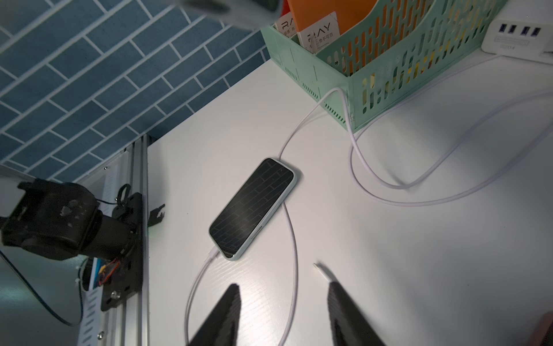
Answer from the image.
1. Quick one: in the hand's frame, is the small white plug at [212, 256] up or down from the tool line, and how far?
13.3 centimeters down
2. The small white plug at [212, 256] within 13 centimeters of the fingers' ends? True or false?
false
